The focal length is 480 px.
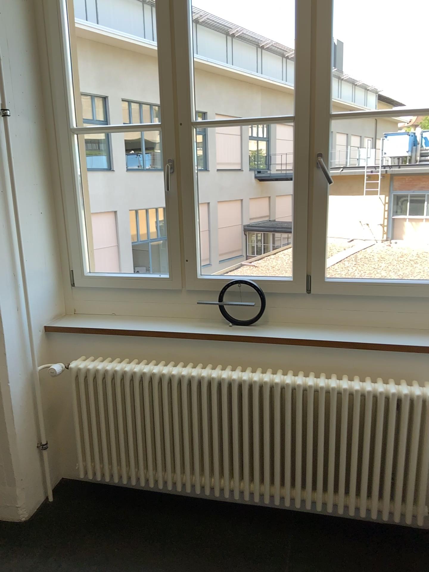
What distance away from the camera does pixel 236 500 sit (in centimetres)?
230

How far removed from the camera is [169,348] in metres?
2.26

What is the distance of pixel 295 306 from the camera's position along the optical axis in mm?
2275

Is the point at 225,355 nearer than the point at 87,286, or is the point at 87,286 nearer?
the point at 225,355

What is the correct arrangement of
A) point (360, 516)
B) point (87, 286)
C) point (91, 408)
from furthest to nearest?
1. point (87, 286)
2. point (91, 408)
3. point (360, 516)

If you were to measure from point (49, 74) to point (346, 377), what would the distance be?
202 cm

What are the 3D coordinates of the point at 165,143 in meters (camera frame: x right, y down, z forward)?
(-0.22, -0.63, 2.18)

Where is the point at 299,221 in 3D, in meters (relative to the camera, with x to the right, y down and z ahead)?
(0.39, -0.26, 2.14)

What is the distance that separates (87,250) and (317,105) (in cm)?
147

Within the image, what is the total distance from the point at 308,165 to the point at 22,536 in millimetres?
2116

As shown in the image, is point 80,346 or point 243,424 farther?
point 80,346

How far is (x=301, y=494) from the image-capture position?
2.09 metres

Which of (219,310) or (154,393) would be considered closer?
(154,393)

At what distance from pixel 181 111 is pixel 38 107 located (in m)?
0.72

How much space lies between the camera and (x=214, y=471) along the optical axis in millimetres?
2193

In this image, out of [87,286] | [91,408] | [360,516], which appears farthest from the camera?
[87,286]

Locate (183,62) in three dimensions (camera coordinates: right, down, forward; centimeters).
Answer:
(-13, -97, 211)

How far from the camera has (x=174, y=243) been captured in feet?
7.50

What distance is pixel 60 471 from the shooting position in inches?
95.0

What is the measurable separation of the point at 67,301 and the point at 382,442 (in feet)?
5.48

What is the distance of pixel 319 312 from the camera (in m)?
2.26

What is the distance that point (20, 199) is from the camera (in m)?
2.09

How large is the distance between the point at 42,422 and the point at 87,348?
1.42ft
